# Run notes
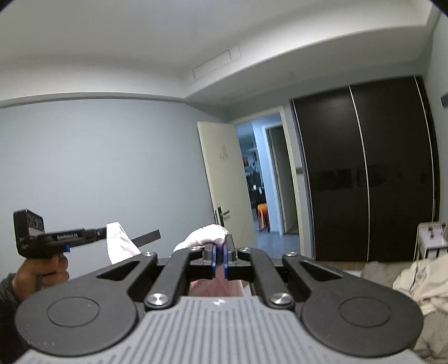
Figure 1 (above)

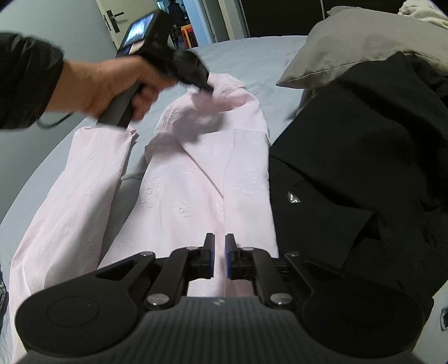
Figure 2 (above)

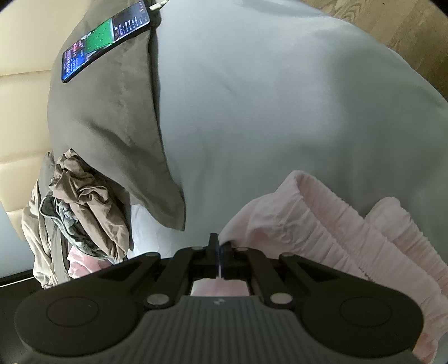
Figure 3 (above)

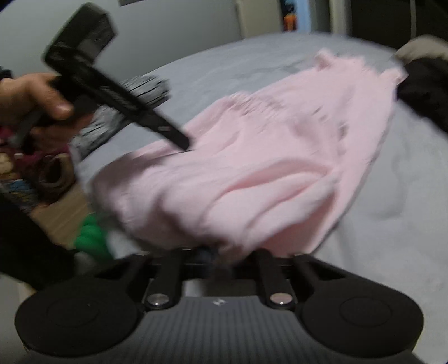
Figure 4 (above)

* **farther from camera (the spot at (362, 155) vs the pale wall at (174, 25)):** the pale wall at (174, 25)
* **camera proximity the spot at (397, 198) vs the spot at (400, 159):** the spot at (397, 198)
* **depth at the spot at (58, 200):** 1.0 metres
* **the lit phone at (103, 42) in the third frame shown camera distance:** 0.2 metres
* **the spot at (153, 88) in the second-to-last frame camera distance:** 0.2 metres
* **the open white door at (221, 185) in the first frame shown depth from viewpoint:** 2.6 metres
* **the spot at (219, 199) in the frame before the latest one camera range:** 0.2 metres
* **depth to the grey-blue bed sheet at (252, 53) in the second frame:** 0.7 metres
